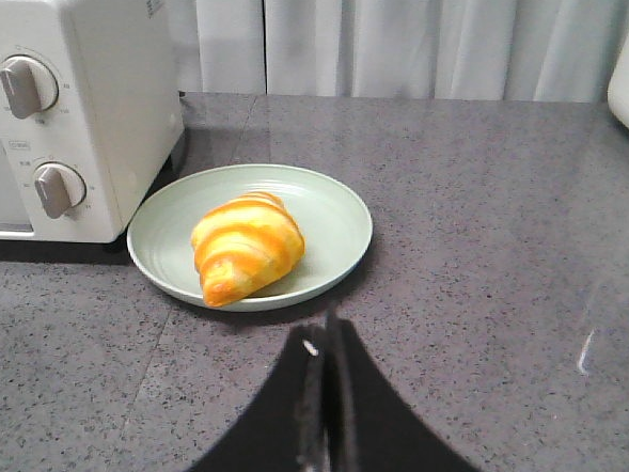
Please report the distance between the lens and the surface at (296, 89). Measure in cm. 73.9 cm.
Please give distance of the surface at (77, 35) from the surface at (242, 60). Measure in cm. 41.0 cm.
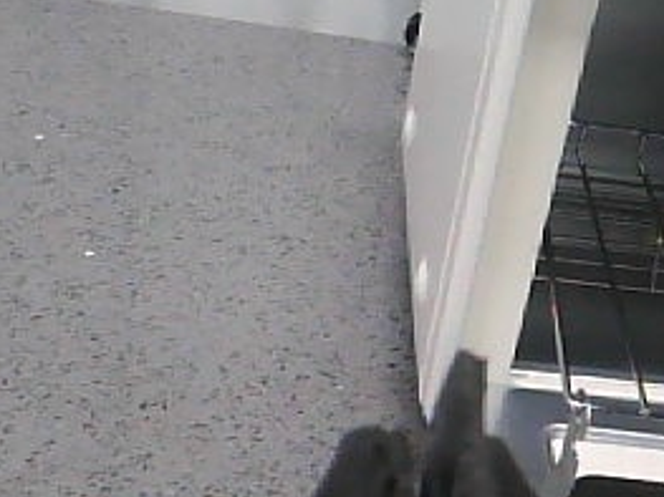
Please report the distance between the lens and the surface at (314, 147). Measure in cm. 61.2 cm.
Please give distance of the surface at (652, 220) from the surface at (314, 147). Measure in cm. 17.4 cm.
